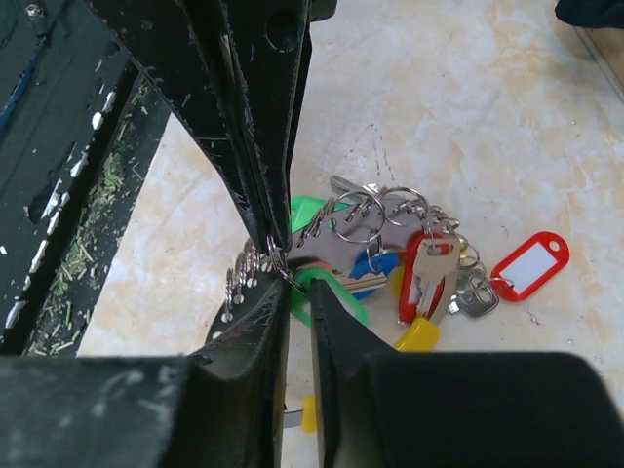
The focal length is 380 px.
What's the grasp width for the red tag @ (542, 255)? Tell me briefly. The real-world width of the red tag @ (542, 255) is close to 0.9 in.
